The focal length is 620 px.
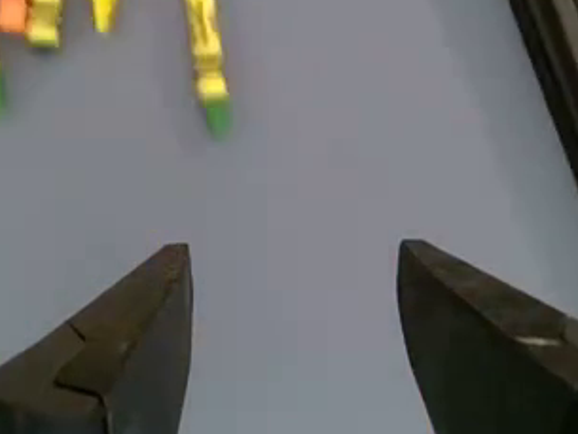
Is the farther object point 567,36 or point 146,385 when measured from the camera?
point 567,36

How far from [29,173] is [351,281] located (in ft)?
0.33

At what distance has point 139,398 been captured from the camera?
7.1 cm

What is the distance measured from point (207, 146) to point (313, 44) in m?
0.05

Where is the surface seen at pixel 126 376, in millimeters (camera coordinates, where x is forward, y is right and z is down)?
(64, -17, 17)

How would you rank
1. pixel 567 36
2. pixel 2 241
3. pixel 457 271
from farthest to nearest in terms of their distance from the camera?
pixel 567 36 → pixel 2 241 → pixel 457 271

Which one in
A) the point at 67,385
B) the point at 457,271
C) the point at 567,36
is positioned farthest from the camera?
the point at 567,36

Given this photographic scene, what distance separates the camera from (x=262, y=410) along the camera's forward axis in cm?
18.2

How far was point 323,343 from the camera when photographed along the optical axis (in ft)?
0.61

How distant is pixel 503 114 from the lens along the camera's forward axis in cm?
20.5

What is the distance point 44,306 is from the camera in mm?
166

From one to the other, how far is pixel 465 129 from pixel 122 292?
0.15 metres

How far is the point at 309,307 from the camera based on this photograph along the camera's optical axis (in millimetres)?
187

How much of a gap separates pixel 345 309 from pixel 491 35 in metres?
0.10

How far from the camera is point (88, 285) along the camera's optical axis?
0.556 feet

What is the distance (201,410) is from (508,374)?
0.12 metres

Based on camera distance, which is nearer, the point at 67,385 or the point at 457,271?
the point at 67,385

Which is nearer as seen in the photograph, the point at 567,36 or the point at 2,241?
the point at 2,241

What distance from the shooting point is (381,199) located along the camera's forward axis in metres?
0.19

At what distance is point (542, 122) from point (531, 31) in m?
0.03

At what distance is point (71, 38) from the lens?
6.63 inches

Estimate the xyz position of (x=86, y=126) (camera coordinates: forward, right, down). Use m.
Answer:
(0.170, -0.058, -0.026)

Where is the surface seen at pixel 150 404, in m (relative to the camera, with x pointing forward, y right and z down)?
(0.076, -0.017, 0.023)
